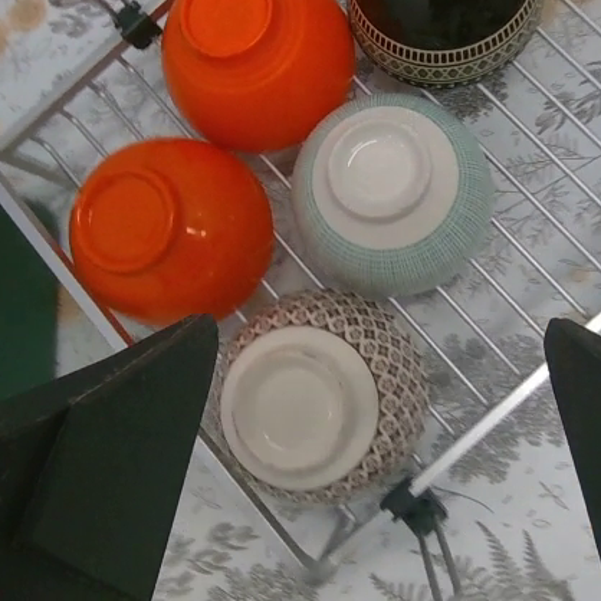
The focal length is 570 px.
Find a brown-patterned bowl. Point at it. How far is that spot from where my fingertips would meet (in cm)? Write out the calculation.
Where the fingertips would meet: pixel (380, 329), depth ~ 14.9 cm
Brown-patterned bowl: pixel (321, 388), depth ~ 24.8 cm
Ahead = object depth - fingertip depth = 24.8 - 14.9 = 9.9 cm
Right of the fingertips ~ -2.7 cm
Down from the fingertips ~ 3.8 cm
Total distance = sqrt(ahead**2 + right**2 + down**2) = sqrt(9.9**2 + (-2.7)**2 + 3.8**2) = 10.9 cm
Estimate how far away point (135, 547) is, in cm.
10.3
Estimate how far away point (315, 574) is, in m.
0.256
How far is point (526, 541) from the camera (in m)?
0.329
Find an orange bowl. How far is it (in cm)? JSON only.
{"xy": [258, 39], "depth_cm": 27.4}
